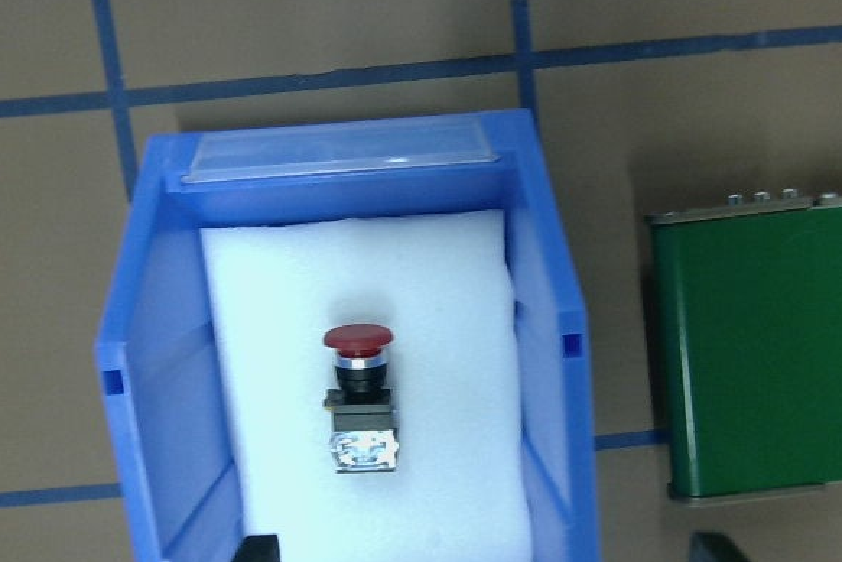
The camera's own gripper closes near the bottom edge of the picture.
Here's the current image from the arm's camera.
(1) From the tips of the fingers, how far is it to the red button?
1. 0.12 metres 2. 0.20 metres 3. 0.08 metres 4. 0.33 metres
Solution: 2. 0.20 metres
